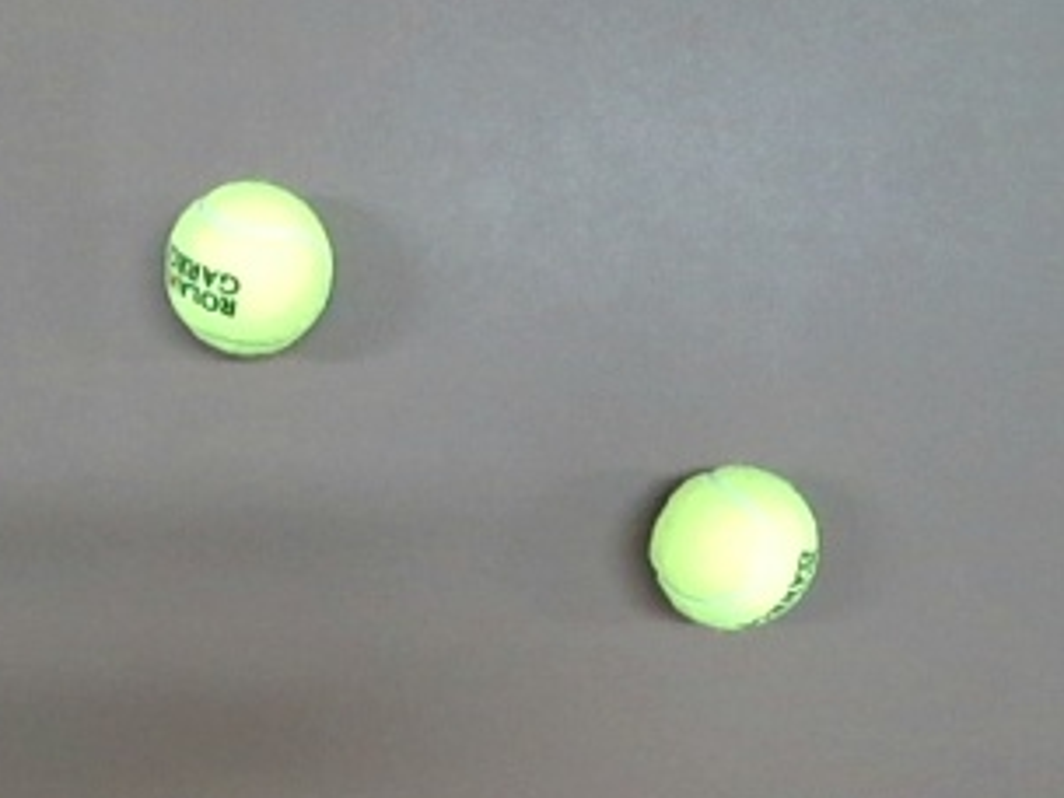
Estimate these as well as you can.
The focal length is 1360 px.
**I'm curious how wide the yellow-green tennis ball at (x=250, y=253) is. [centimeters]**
6.5

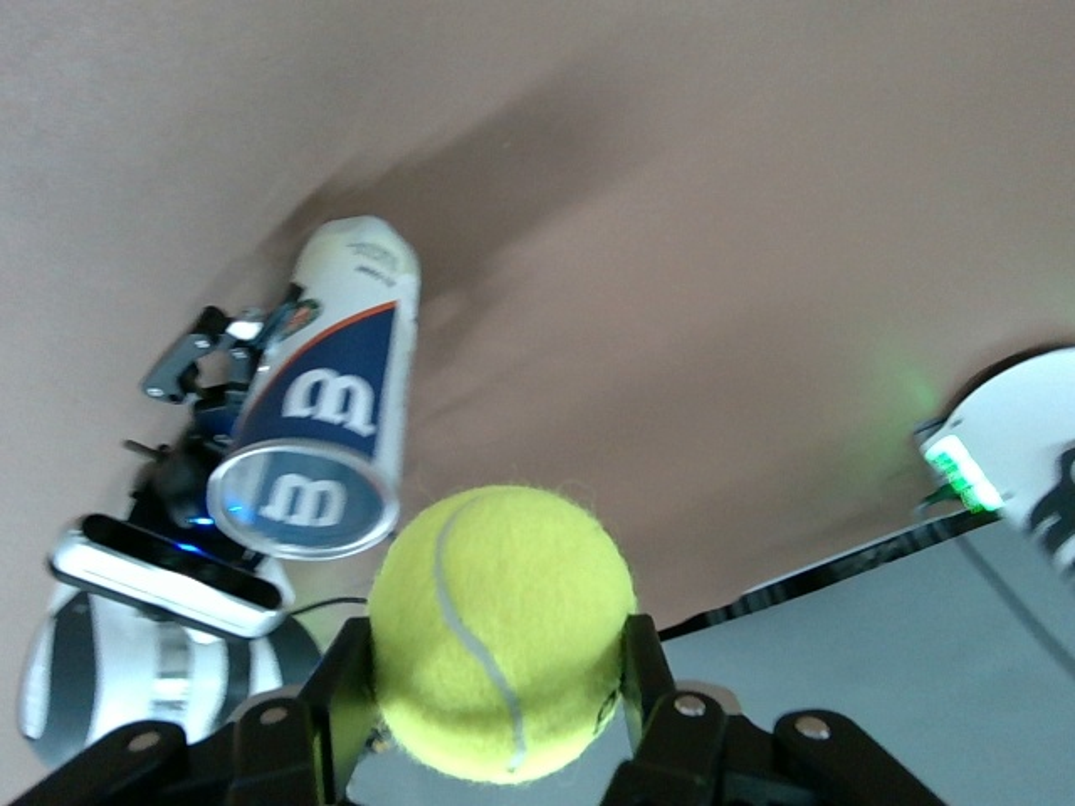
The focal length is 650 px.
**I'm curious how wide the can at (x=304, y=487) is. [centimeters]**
7.5

